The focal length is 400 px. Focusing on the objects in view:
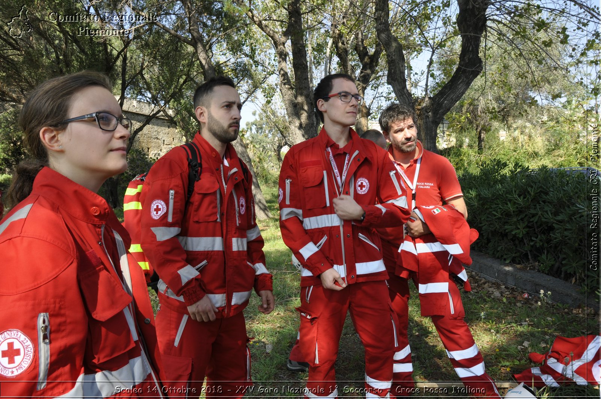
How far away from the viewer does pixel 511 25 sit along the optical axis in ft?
24.7

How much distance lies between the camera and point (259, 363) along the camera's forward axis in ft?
13.4

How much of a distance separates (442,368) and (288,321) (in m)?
1.91

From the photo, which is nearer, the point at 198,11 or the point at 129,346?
the point at 129,346

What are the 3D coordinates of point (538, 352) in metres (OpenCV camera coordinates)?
(2.34, 1.51, 3.93)

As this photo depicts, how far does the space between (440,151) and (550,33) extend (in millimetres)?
7248

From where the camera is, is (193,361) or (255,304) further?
(255,304)

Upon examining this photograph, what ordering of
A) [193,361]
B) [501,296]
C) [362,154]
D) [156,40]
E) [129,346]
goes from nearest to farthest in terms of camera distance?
1. [129,346]
2. [193,361]
3. [362,154]
4. [501,296]
5. [156,40]

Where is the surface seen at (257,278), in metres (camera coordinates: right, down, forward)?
(-0.30, 0.56, 2.84)

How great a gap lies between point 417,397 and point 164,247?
2.47 metres

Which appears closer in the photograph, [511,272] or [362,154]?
[362,154]

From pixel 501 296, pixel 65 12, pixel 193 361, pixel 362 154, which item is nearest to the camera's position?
pixel 193 361

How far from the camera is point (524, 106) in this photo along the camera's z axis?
68.9 ft

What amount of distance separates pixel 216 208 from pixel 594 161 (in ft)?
9.49

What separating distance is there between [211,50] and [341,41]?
5.06m

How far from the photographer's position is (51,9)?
1223 cm

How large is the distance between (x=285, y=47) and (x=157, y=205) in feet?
31.2

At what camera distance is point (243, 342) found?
2.69 metres

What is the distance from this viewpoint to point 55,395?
1151 mm

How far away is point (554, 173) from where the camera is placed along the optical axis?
592 centimetres

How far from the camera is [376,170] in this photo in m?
3.02

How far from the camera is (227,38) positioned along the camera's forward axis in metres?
14.4

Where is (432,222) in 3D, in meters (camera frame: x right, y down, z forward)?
(1.04, 0.18, 3.16)
